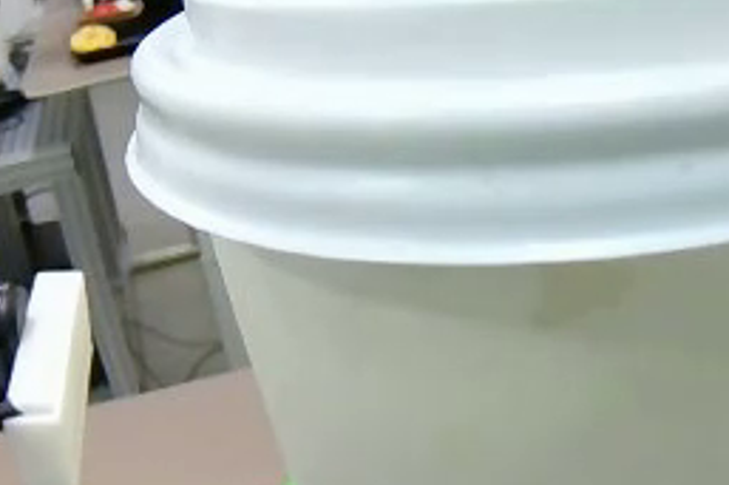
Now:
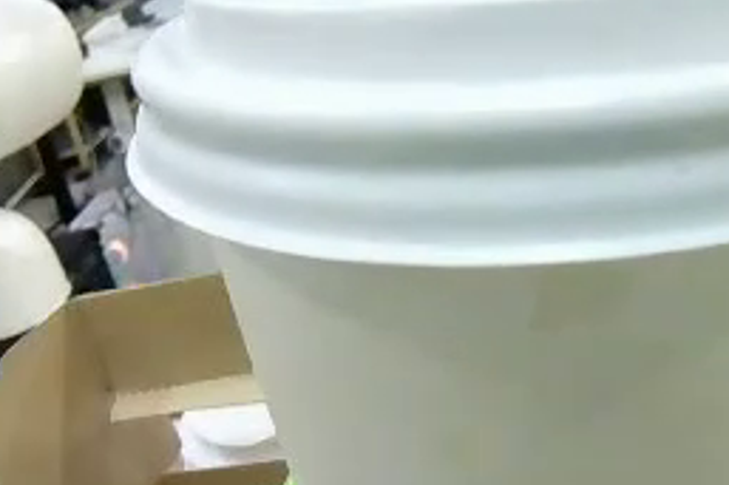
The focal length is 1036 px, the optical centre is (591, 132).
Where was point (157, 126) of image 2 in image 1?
on the gripper
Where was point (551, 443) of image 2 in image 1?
moved
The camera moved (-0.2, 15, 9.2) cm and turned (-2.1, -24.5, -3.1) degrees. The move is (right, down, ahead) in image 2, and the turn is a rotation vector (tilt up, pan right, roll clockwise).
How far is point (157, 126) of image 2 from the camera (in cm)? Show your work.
In image 1: it moves with the camera, so can't triangulate
Estimated depth ≈ 7.6 cm
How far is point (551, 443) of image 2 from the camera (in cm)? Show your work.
In image 1: it moved, so can't triangulate
Estimated depth ≈ 7.1 cm
